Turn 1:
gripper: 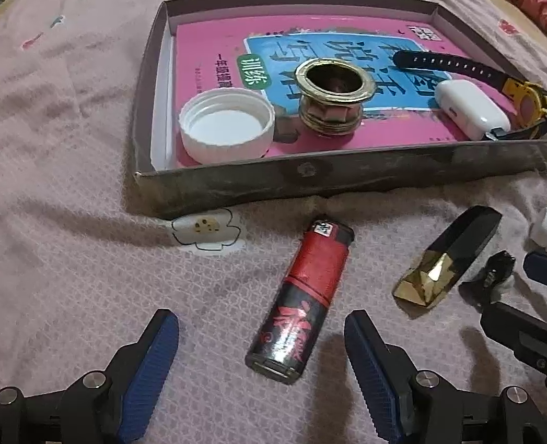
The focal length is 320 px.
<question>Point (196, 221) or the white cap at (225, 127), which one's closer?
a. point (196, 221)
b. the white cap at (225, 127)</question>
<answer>a</answer>
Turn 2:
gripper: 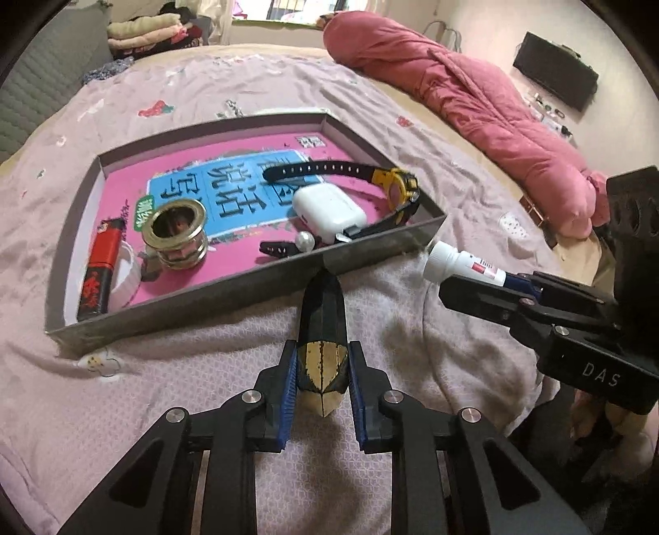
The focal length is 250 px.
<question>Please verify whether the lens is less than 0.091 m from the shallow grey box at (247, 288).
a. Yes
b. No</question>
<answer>b</answer>
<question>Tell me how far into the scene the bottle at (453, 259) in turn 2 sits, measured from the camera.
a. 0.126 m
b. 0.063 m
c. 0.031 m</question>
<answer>a</answer>
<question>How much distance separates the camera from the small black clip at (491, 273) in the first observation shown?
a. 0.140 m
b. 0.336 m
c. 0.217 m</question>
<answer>a</answer>
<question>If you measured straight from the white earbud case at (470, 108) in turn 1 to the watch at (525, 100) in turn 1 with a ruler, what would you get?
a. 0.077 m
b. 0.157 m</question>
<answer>a</answer>
